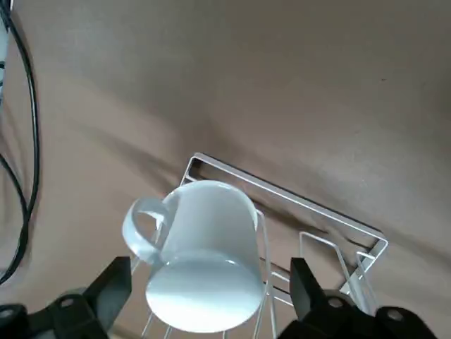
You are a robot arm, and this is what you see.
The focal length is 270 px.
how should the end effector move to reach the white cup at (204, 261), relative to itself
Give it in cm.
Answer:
Left by 0.4 cm, up by 0.4 cm and back by 0.9 cm
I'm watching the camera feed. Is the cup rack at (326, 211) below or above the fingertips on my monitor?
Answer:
Above
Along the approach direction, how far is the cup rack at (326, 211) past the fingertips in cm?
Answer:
14.3 cm
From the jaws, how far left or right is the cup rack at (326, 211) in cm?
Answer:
Right by 11.5 cm
